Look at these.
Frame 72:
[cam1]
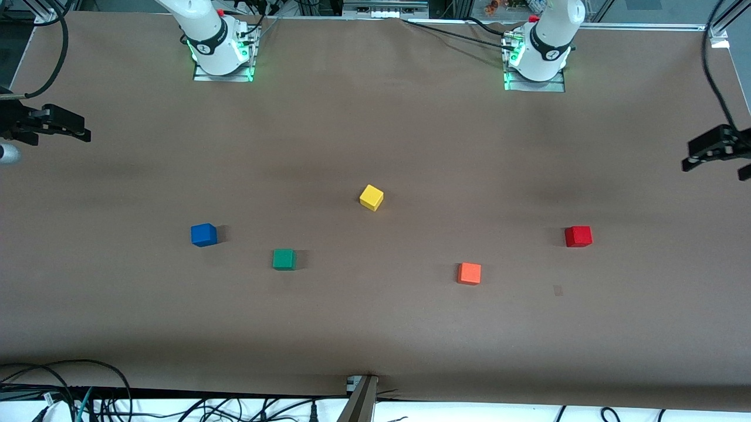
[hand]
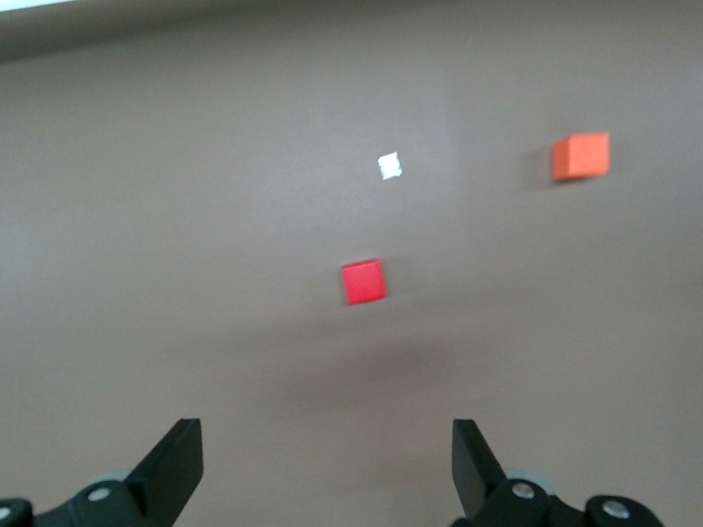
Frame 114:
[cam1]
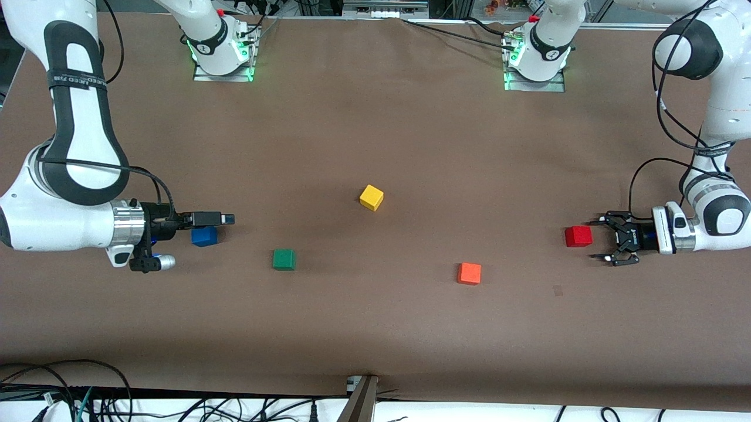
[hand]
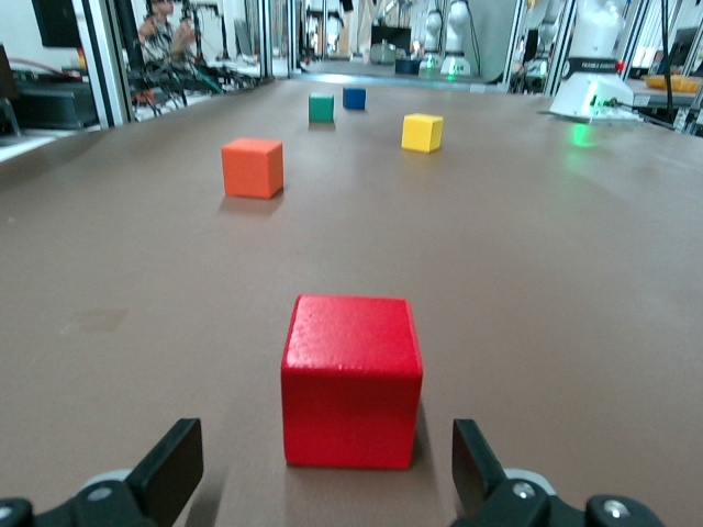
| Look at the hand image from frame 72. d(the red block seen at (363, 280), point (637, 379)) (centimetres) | 43.2 |
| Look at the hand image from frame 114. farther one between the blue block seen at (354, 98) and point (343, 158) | blue block seen at (354, 98) |
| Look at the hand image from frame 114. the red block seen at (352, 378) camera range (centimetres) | 14.3 |
